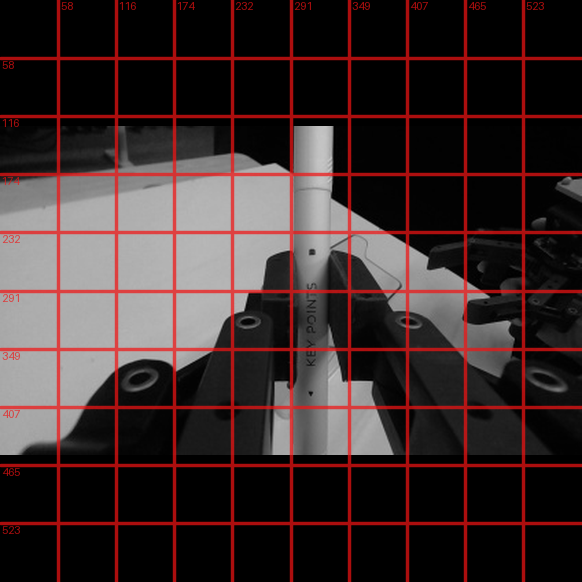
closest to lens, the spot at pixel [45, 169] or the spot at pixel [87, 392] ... the spot at pixel [87, 392]
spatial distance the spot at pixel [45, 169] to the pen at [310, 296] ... 1947 mm
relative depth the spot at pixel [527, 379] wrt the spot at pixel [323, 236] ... -40 mm
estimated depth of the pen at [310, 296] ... 100 mm
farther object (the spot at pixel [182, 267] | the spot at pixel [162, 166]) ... the spot at pixel [162, 166]
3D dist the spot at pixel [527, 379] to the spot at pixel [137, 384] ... 74 mm
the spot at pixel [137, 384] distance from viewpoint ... 58 mm
